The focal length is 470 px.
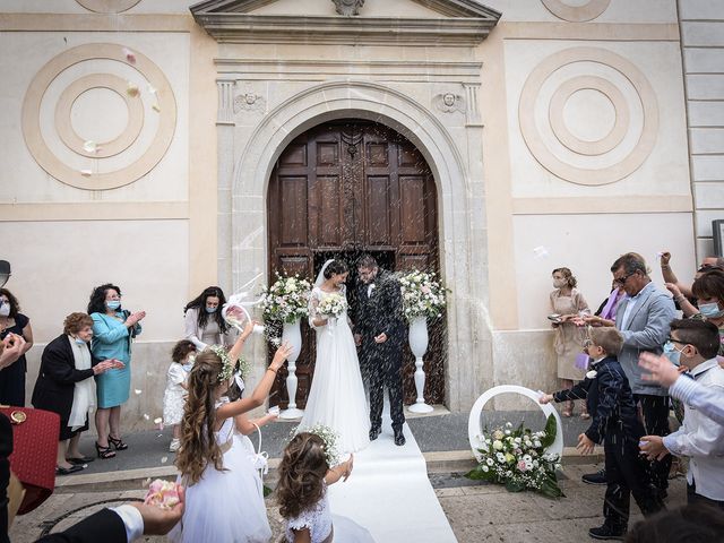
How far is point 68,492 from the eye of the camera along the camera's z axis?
453 centimetres

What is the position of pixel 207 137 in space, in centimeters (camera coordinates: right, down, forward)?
(-225, -195, 685)

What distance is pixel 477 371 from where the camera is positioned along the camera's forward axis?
22.6 feet

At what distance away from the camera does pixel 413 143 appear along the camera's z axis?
736 centimetres

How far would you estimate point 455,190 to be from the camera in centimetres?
709

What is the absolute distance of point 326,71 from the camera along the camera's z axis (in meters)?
7.05

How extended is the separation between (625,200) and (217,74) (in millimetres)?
6404

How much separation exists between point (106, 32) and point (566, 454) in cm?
821

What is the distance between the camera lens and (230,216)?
681 centimetres

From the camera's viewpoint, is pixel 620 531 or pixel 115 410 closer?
pixel 620 531

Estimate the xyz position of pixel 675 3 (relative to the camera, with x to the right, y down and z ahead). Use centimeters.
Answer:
(498, -424, 745)

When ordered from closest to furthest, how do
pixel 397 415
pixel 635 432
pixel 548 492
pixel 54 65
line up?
1. pixel 635 432
2. pixel 548 492
3. pixel 397 415
4. pixel 54 65

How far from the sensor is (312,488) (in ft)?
8.54

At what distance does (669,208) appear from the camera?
719cm

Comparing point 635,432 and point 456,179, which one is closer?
point 635,432

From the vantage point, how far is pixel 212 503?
8.96ft

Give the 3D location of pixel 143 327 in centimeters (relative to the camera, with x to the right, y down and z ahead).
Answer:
(-307, 78, 658)

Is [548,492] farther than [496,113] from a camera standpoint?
No

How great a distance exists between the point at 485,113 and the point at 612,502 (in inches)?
217

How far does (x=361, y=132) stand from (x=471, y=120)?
1.71 meters

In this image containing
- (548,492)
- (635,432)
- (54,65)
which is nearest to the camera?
(635,432)

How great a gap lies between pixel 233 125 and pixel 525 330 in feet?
17.2

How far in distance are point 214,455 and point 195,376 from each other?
48 cm
